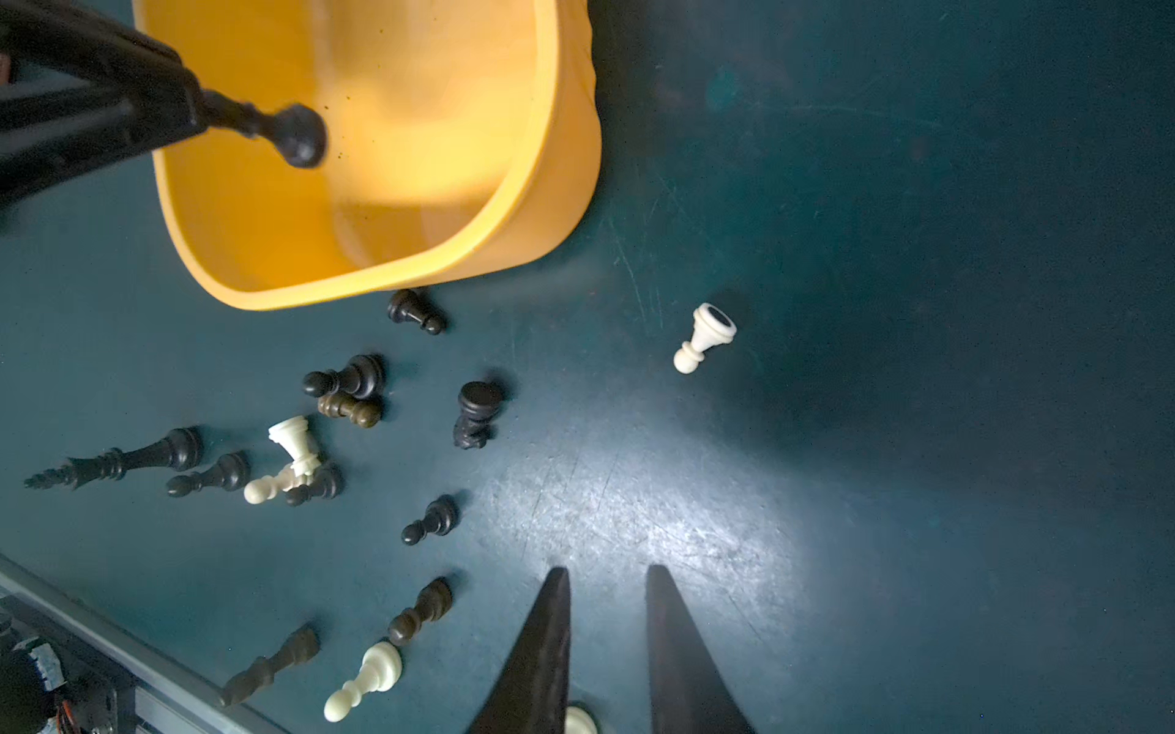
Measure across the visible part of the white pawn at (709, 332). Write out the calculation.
Actual size ≈ 2.3 cm
Opposite edges: (692, 372), (720, 310)
Apparent size = √((720 - 692)² + (372 - 310)²) = 68 px
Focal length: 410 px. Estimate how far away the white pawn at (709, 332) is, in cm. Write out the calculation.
Distance from the camera = focal length × actual size / apparent size = 410 × 2.3 / 68 = 13.9 cm
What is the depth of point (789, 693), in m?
0.154
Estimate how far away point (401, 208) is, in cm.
19.3
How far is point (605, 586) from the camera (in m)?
0.176
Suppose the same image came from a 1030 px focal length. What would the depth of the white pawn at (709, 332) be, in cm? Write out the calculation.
Distance from the camera = focal length × actual size / apparent size = 1030 × 2.3 / 68 = 34.8 cm
